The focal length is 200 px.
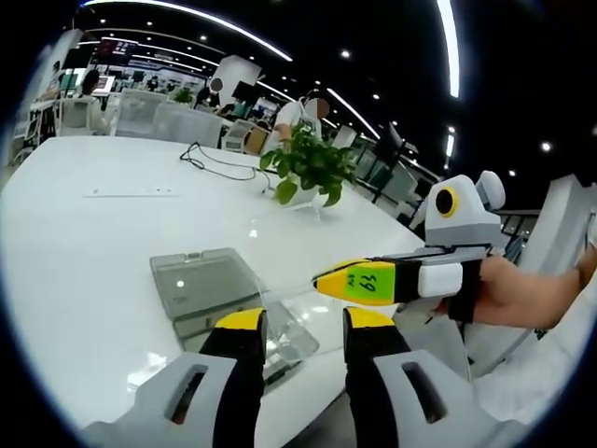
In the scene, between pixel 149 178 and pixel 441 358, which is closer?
pixel 441 358

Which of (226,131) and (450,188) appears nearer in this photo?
(450,188)

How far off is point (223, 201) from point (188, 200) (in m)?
0.109

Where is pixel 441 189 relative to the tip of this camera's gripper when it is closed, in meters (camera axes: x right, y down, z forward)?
(0.124, -0.089, 0.031)

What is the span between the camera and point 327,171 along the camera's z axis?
62.5cm

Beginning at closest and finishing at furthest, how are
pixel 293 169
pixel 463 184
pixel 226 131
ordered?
pixel 463 184 → pixel 293 169 → pixel 226 131

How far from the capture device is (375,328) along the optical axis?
2.93 inches

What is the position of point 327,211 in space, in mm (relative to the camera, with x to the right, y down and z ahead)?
(115, -53, 900)

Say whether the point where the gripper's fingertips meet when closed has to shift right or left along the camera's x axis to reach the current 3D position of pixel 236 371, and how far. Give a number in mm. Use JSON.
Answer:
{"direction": "left", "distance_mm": 28}

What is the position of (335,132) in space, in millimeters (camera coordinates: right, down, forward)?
(927, -2604, 5164)

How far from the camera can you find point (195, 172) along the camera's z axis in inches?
24.61

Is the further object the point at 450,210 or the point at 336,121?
the point at 336,121

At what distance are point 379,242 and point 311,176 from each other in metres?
0.467

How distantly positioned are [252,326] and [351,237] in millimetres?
703

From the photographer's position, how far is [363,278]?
0.107 meters

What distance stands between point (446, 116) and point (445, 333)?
4.277m

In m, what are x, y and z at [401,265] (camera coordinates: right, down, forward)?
(0.059, 0.025, 0.105)

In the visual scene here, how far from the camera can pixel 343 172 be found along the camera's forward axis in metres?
0.648

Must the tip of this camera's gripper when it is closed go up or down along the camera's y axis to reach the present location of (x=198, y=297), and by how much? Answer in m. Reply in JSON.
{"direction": "down", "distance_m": 0.044}

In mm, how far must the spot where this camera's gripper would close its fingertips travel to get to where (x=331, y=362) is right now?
217

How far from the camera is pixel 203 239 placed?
0.371 m

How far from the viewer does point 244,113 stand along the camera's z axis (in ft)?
10.706

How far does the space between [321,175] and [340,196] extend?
0.108 metres

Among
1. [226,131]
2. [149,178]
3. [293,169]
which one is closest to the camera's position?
[149,178]

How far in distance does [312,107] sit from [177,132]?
109.3 cm

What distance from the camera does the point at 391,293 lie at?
0.103m

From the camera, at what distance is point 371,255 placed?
2.291ft
